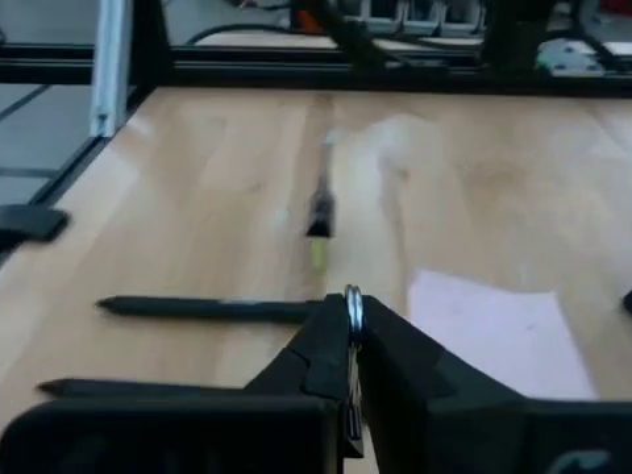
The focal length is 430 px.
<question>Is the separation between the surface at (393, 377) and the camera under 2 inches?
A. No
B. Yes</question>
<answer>A. No</answer>
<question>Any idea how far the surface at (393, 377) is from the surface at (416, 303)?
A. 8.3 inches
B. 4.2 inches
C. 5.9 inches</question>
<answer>C. 5.9 inches</answer>
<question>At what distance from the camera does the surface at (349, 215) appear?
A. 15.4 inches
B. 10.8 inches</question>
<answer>B. 10.8 inches</answer>
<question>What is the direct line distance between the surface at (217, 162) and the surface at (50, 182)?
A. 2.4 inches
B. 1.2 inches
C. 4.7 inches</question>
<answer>C. 4.7 inches</answer>
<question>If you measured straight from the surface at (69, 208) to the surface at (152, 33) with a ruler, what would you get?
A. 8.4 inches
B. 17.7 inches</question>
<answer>A. 8.4 inches</answer>
